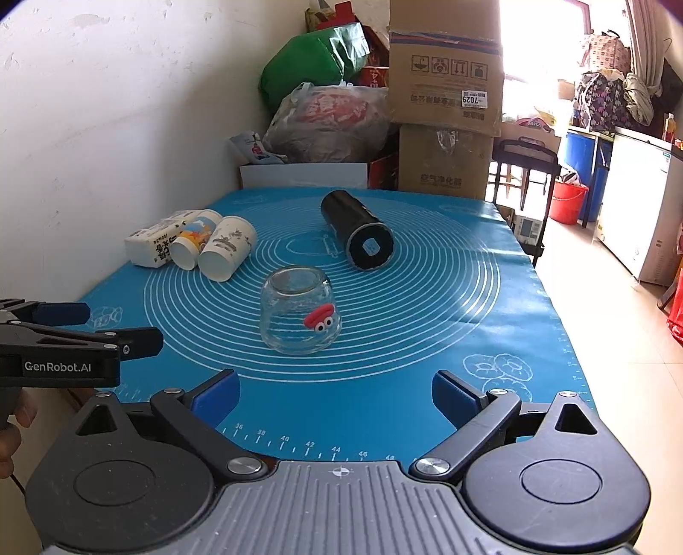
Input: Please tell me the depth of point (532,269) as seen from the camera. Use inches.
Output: 16.6
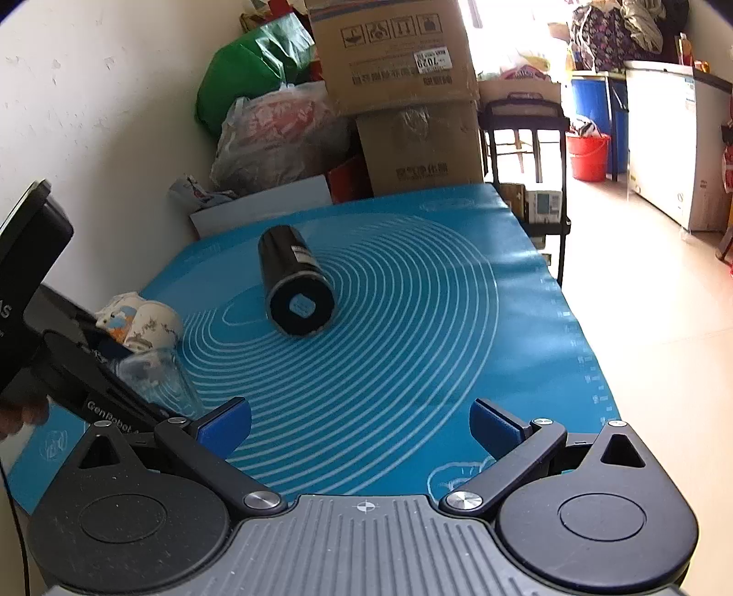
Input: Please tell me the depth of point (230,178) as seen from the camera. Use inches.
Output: 27.7
